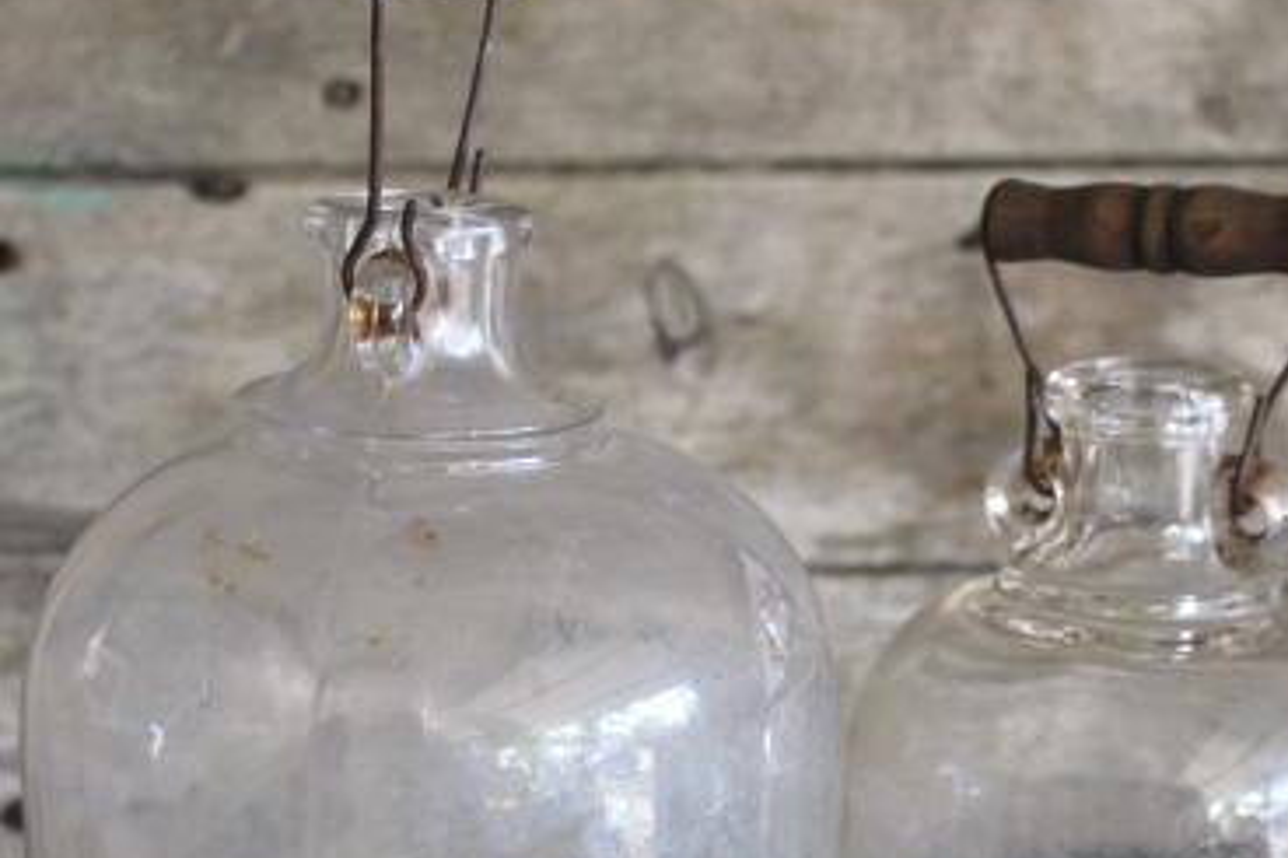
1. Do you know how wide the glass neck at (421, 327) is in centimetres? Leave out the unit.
4.0
